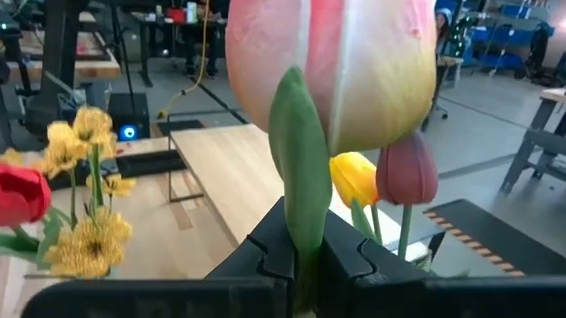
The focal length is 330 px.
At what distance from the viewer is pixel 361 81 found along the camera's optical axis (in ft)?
0.26

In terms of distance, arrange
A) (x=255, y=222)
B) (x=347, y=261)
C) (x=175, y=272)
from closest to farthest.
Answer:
(x=347, y=261)
(x=255, y=222)
(x=175, y=272)

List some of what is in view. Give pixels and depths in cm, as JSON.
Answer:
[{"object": "pink tulip", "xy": [331, 55], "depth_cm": 7.6}]

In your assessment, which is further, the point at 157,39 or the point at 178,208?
the point at 157,39

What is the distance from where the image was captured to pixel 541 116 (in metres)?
2.41

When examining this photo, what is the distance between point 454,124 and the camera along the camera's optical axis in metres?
3.79

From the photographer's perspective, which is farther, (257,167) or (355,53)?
(257,167)

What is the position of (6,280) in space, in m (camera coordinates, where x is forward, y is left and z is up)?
(0.431, 0.379, -0.167)

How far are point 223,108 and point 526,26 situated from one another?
435.9cm

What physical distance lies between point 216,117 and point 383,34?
129.56 inches

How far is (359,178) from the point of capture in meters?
0.22

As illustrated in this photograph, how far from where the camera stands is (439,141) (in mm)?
3311

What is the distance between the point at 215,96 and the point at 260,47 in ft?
12.72

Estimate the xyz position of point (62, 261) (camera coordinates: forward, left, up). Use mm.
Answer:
(186, 130, -60)

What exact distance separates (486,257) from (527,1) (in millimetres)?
4353

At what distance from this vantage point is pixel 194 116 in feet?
10.58

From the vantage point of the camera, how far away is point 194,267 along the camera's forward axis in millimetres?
496

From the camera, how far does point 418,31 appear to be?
0.258 feet
